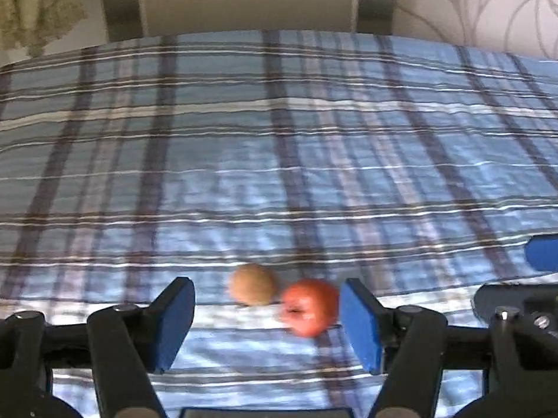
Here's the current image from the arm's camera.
Prompt: Which is it for the blue plaid cloth at (246, 145) to reach the brown round fruit at (253, 284): farther from the camera, or closer to it?
Response: closer

Prompt: How do I get the brown round fruit at (253, 284) to the location of the red apple at (309, 308)? Answer in camera directions: left/right, up/down, forward/back. Answer in centimetres.
Response: 2.9 cm to the right, 0.9 cm down, 1.7 cm back

Prompt: Against the brown round fruit at (253, 284), is the blue plaid cloth at (246, 145) down or up in the picture?
Response: up

Prompt: With the gripper fingers opening to 6 cm, is the brown round fruit at (253, 284) too wide to fit between them?
Response: no

